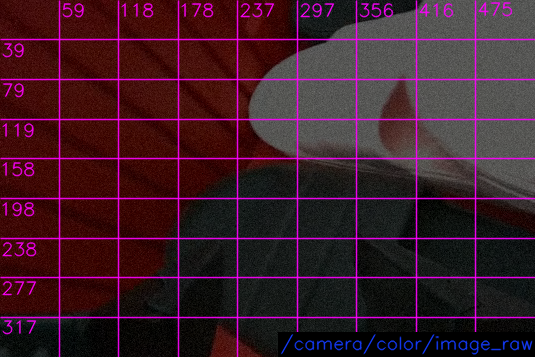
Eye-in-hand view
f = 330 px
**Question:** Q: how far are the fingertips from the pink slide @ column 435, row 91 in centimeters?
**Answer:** 9.7 cm from the fingertips.

